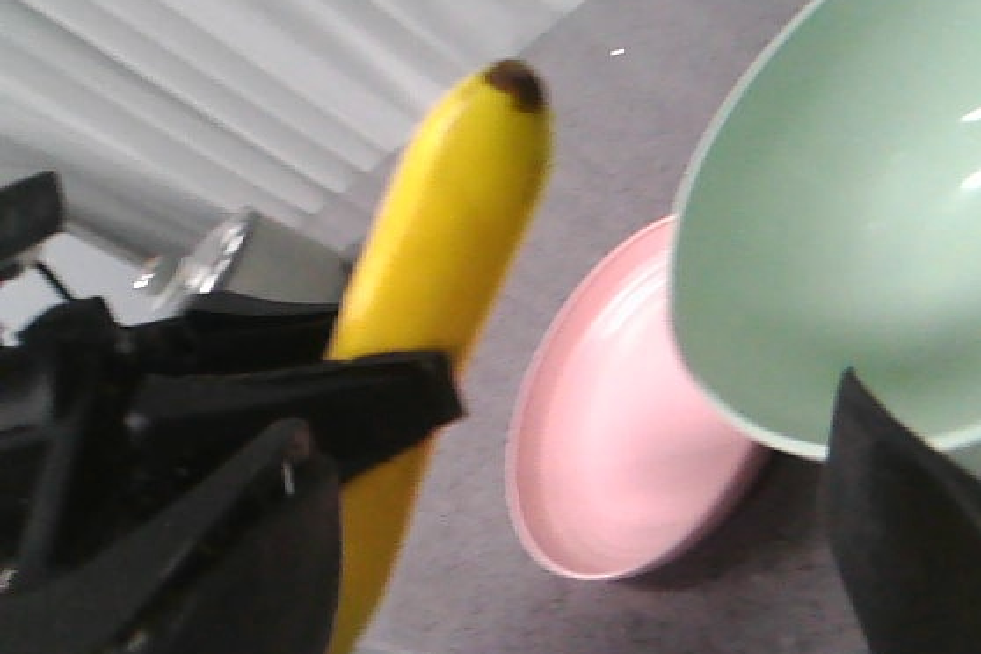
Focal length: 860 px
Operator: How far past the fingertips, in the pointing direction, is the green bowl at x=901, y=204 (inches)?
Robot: 9.1
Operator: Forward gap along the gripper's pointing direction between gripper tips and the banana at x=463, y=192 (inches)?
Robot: 4.3
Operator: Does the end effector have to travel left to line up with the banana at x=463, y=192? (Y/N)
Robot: Y
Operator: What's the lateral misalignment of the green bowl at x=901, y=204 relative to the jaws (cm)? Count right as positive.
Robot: 13.2
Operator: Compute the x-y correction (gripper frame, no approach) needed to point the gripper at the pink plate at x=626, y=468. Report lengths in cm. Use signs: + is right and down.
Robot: [3.0, 19.0]
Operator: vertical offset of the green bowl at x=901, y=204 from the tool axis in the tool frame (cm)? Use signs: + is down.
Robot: 3.8
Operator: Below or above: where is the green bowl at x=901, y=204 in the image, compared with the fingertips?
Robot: above
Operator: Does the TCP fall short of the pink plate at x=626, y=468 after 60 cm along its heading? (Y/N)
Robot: N
